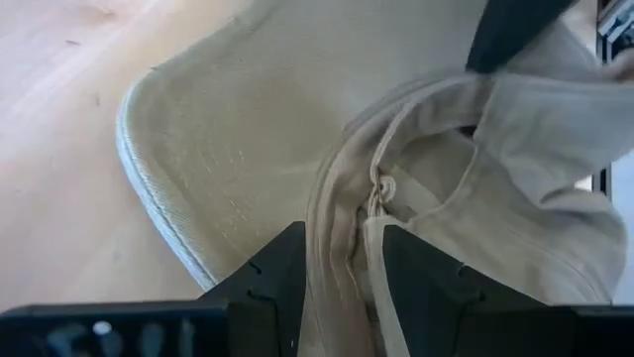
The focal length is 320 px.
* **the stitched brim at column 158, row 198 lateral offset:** 7 cm to the left.
